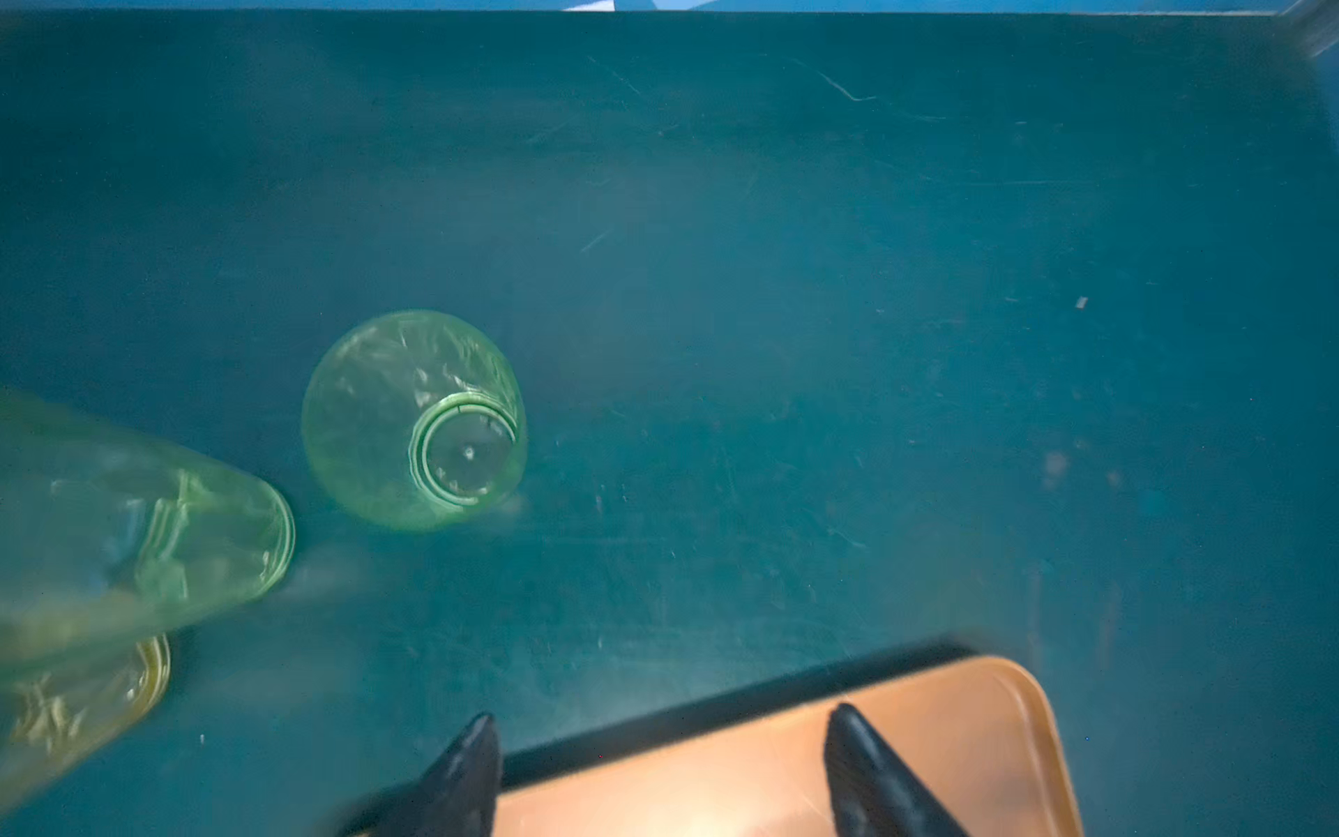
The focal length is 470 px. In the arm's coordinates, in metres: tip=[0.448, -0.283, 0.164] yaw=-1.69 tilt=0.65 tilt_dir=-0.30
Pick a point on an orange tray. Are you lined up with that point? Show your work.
Orange tray: pixel (964, 719)
Spot straight below the gripper: (616, 619)
Gap right in the picture ≈ 0.191 m
Gap up in the picture ≈ -0.053 m
Picture right, in the arm's axes = (cos(yaw), sin(yaw)) = (cos(-1.69), sin(-1.69)) = (-0.119, -0.993)
Picture up, in the arm's axes = (-sin(yaw), cos(yaw)) = (0.993, -0.119)
Move = gap right × picture right + gap up × picture up = 0.191 × (-0.119, -0.993) + (-0.053) × (0.993, -0.119) = (-0.075, -0.183) m
Goal = tip + move = (0.448, -0.283) + (-0.075, -0.183) = (0.373, -0.466) m
Distance to move = √((-0.075)² + (-0.183)²) = 0.198 m
Lined up (within 0.02 m)? 0.198 ≥ 0.02, so no
